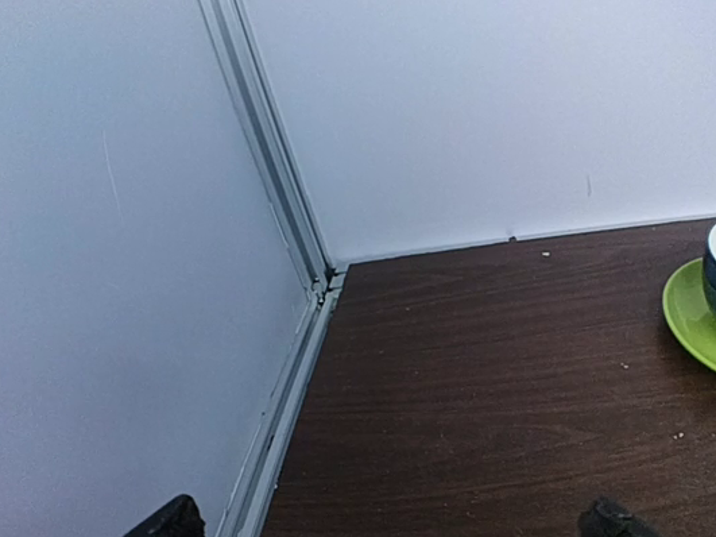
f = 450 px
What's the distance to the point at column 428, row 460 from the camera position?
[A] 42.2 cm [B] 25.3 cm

B

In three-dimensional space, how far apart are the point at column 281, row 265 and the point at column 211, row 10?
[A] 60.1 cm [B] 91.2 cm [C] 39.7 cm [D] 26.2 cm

D

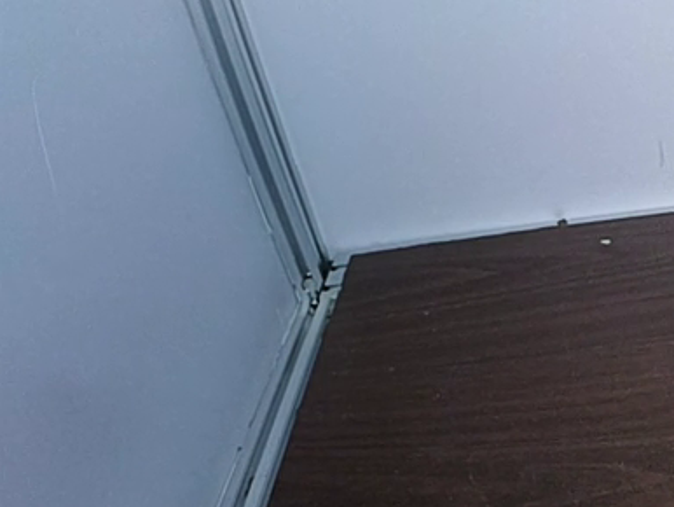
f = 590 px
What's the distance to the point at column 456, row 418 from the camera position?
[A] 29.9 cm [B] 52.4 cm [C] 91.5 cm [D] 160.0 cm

A

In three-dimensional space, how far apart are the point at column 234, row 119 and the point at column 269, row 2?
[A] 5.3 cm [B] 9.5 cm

B

